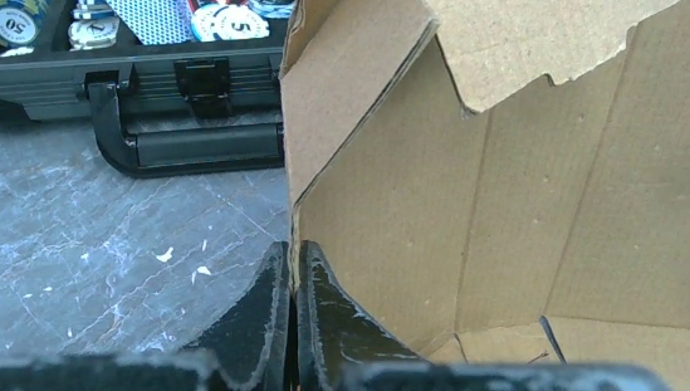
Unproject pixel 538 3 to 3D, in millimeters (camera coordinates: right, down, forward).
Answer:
(38, -38, 109)

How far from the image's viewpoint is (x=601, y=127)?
21.5cm

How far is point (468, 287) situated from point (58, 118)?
28.2 cm

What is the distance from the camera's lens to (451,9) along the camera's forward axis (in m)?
0.10

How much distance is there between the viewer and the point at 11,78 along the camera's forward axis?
0.32 m

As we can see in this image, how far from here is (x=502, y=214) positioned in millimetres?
236

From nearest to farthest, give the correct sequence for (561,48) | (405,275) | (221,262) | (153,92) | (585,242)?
(561,48), (405,275), (585,242), (221,262), (153,92)

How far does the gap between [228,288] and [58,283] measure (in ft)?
0.31

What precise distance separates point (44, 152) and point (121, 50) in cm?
9.1

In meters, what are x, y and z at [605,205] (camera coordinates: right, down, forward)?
(0.110, 0.004, 0.240)

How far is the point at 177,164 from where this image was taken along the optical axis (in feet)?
1.10

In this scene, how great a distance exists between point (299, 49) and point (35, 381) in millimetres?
108

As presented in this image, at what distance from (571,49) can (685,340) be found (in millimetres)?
233

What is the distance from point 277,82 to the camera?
35.0cm

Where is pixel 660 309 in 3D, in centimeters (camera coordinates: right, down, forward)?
(15.4, 5.6, 27.8)

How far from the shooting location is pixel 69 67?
0.32 meters

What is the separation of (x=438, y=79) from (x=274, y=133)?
17.7 centimetres

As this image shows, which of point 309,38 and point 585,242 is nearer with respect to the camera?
point 309,38

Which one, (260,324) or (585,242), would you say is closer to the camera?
(260,324)

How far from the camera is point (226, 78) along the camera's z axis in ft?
1.13

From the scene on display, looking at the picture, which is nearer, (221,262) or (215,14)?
(221,262)

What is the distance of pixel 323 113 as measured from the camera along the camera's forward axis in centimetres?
11.5

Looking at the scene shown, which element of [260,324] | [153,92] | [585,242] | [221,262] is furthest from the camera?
[153,92]
